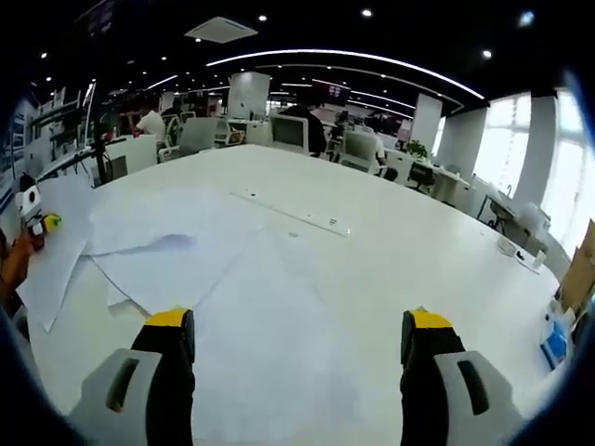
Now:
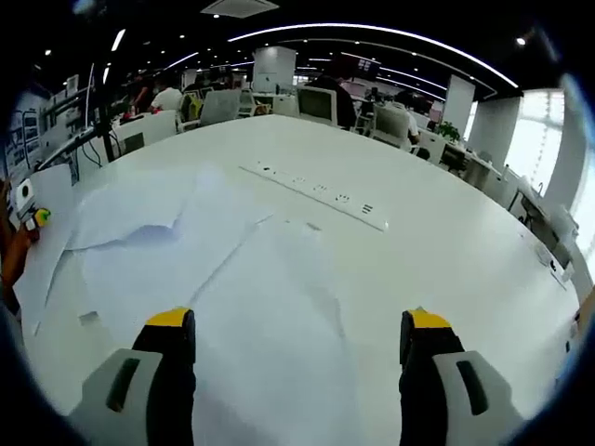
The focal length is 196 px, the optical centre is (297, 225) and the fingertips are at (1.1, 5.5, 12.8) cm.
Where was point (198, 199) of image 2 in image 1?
[200, 217]
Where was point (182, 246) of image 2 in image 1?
[190, 255]
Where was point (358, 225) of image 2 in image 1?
[331, 236]
